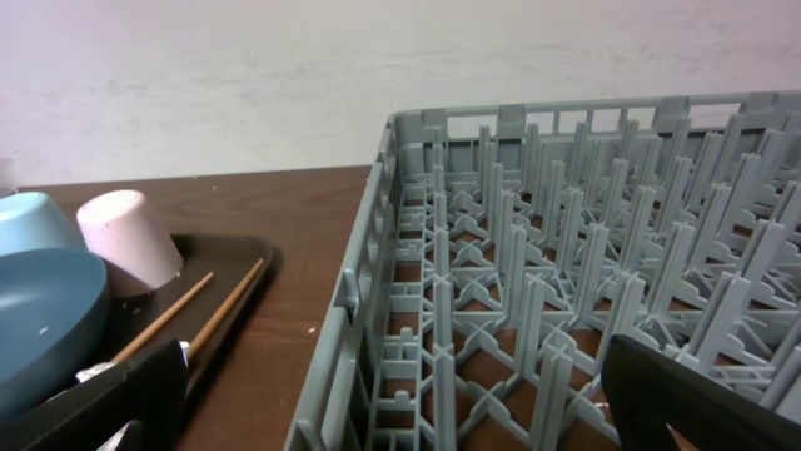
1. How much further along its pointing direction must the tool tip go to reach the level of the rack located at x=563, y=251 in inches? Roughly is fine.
9 inches
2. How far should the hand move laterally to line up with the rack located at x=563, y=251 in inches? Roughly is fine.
6 inches to the right
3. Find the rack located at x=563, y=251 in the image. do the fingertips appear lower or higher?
lower
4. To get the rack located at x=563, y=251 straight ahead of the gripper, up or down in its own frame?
down
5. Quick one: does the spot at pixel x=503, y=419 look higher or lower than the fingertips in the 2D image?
lower
